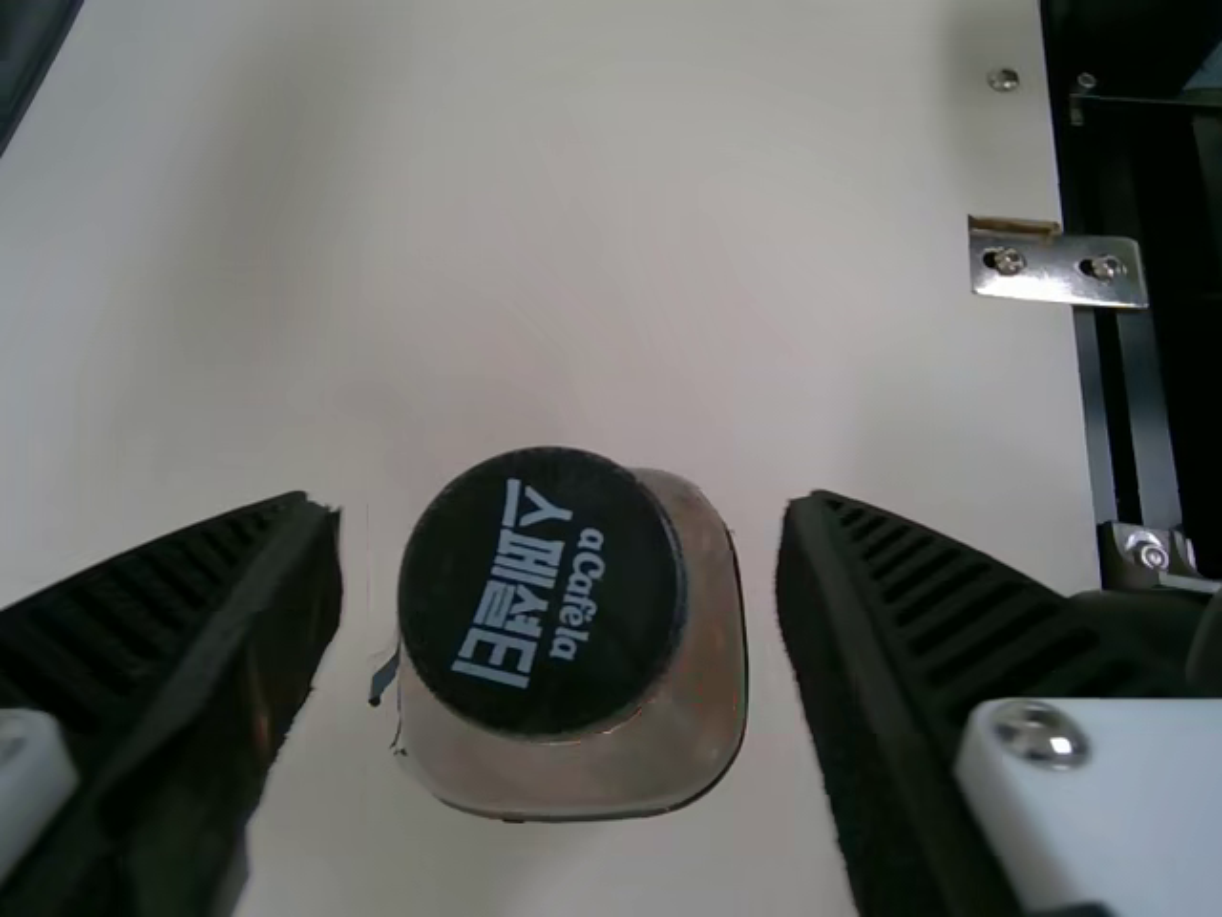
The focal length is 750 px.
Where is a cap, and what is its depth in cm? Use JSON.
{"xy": [541, 577], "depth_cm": 9.6}
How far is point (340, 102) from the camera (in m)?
0.338
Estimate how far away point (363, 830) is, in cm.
23.6
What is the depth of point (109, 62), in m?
0.347
